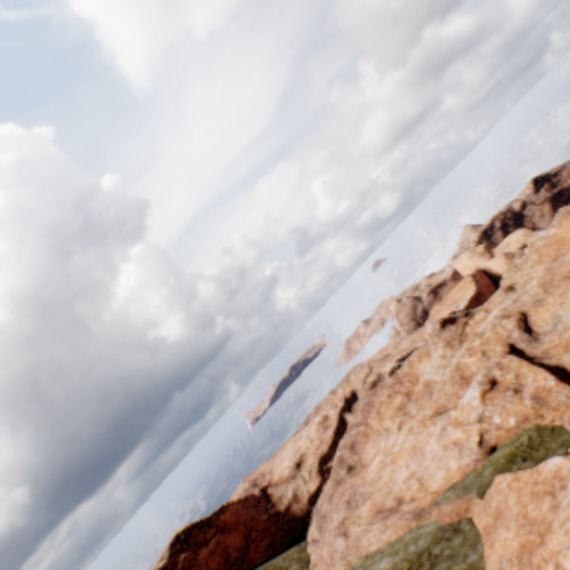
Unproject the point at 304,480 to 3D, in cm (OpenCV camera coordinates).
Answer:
(220, 2264, 7205)

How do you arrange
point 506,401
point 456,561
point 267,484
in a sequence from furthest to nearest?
point 267,484 > point 506,401 > point 456,561

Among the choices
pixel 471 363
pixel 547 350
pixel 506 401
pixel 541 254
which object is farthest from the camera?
pixel 541 254

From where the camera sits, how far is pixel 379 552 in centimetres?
3427

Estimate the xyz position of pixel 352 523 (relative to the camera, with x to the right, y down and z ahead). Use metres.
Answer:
(4.49, 15.82, 41.70)

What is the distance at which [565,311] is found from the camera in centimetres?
4170

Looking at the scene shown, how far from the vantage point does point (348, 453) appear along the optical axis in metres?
58.4

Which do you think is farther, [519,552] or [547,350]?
[547,350]

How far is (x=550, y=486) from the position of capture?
78.5 feet

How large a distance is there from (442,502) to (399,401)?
26110mm

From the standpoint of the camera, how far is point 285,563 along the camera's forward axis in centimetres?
4843

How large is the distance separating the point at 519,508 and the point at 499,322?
24.8 meters

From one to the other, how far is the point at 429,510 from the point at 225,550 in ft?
106

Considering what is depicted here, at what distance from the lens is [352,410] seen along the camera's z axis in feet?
262

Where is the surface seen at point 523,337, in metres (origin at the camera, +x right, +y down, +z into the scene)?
(17.35, 3.59, 44.07)

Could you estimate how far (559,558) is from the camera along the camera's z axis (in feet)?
65.3

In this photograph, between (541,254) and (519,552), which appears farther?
(541,254)

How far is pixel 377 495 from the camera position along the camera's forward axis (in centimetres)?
4303

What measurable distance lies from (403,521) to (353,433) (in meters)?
26.3

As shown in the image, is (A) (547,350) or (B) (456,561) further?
(A) (547,350)

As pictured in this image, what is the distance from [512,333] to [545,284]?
26.4 ft

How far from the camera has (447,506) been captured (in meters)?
32.1

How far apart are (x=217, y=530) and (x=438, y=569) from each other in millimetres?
39516
